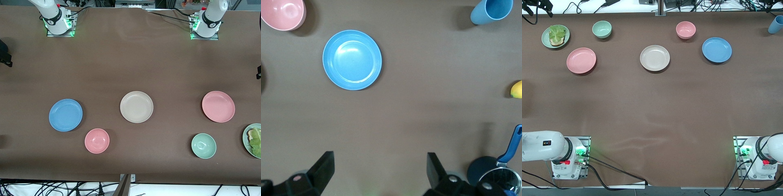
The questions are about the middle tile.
### How far left or right of the fingertips is the blue plate located at [352, 59] in inches?
It comes to 4.9 inches left.

### how far is the blue plate located at [352, 59] off the gripper line vertically in the hand cam
Report lengths in inches.
That's 5.9 inches up, gripper frame.

### how much further does the gripper need to advance to be level with the blue plate located at [352, 59]
Report lengths in inches.
15.9 inches ahead.

